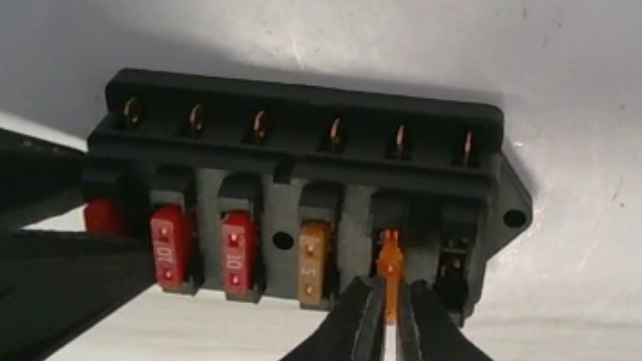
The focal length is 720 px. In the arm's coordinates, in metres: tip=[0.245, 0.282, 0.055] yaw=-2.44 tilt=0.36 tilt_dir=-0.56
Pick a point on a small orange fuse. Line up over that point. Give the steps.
Small orange fuse: pixel (391, 261)
Going straight down, the gripper lands at: (376, 289)
Error right in the image: about 0.002 m
Error up in the image: about 0.004 m
Image right, in the arm's axes = (cos(yaw), sin(yaw)) = (cos(-2.44), sin(-2.44)) = (-0.764, -0.645)
Image up, in the arm's axes = (-sin(yaw), cos(yaw)) = (0.645, -0.764)
Move = error right * image right + error up * image up = 0.002 * (-0.764, -0.645) + 0.004 * (0.645, -0.764) = (0.001, -0.004) m
New position = tip + move = (0.245, 0.282) + (0.001, -0.004) = (0.246, 0.278) m
Distance to move = sqrt(0.001^2 + (-0.004)^2) = 0.004 m
Lined up already (within 0.02 m)? 0.004 < 0.02, so yes
